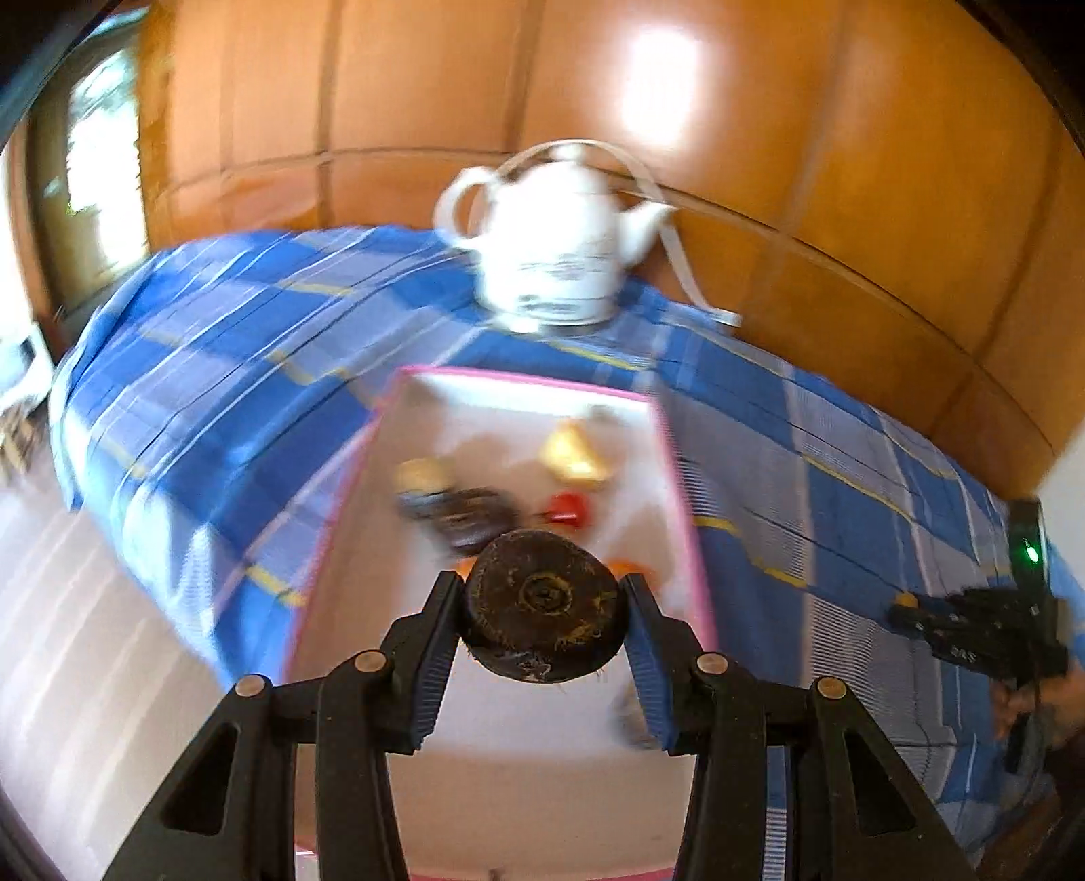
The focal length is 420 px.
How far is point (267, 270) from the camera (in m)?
0.488
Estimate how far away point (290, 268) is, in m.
0.493
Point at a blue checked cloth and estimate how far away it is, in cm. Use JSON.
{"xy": [212, 402], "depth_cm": 26.0}
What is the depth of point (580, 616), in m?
0.098
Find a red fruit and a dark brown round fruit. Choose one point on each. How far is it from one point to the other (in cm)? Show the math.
Red fruit: at (567, 509), depth ≈ 23.0 cm
Dark brown round fruit: at (544, 610), depth ≈ 10.1 cm
Difference in the image plane ≈ 2.0 cm
Depth difference = 23.0 − 10.1 = 12.9 cm
Total distance = √(difference in the image plane² + depth difference²) = √(2.0² + 12.9²) = 13.1 cm
